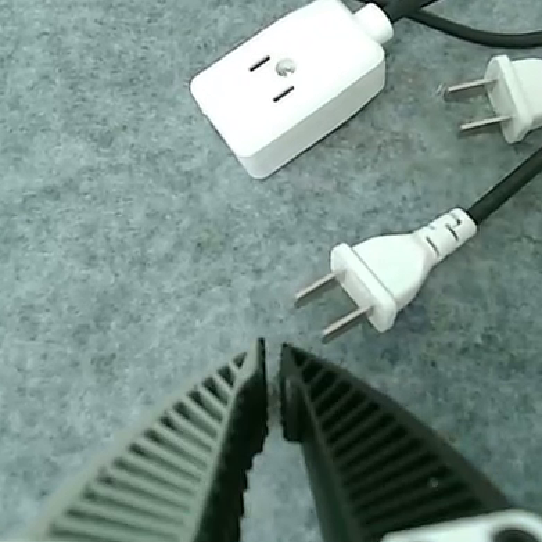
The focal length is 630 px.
> Taking the white square socket block at pixel (290, 85) as the starting point, is the white two-prong plug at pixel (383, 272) up or down in the frame? Return JSON.
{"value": "down"}
> what sideways direction should the white two-prong plug move in to be centred in the image horizontally? Return JSON.
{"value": "left"}
> The white square socket block at pixel (290, 85) stays where it is. Does the white two-prong plug need to be moved left or right to reach it? Return JSON.
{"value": "left"}
> Is the white square socket block at pixel (290, 85) skinnier than 1.3 centimeters? Return JSON.
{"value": false}
